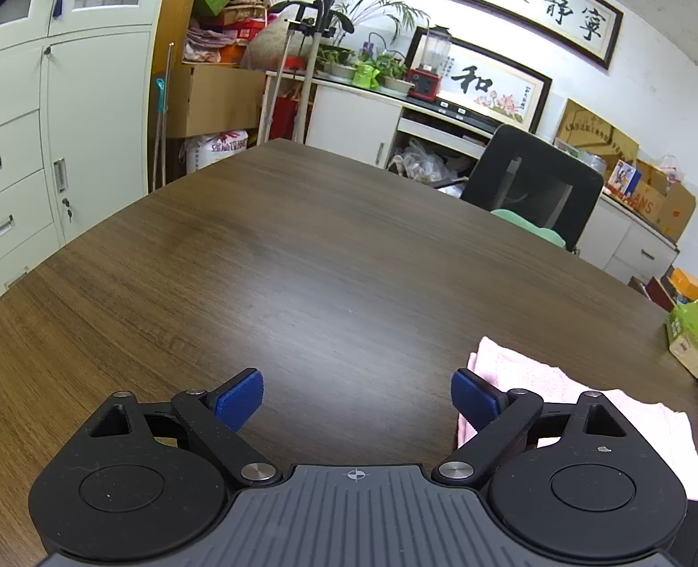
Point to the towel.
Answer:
[552, 385]

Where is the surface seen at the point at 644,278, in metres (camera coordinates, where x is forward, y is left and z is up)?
(1.262, -1.569, 0.042)

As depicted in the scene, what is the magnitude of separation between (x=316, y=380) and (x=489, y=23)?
213.4cm

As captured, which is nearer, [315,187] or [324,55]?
[315,187]

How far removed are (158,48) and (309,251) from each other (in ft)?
5.188

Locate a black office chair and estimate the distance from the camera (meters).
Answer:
[534,187], 0.994 meters

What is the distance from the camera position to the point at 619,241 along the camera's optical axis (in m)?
1.261

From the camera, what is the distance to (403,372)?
22.9 centimetres

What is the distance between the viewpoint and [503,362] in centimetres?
25.3

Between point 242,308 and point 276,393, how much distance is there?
0.251 ft

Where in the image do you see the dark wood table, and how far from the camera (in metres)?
(306,259), 0.308 metres

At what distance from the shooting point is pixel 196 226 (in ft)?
1.019

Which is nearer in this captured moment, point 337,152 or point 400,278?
point 400,278

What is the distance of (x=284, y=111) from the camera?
1.519m

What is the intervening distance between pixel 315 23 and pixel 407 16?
2.115ft

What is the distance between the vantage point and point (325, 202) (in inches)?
16.13

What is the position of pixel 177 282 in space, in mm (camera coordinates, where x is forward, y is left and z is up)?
(245, 138, 1)

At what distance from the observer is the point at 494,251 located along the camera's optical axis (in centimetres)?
42.8

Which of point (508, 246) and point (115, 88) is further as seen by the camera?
point (115, 88)

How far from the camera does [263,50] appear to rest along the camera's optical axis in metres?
1.431
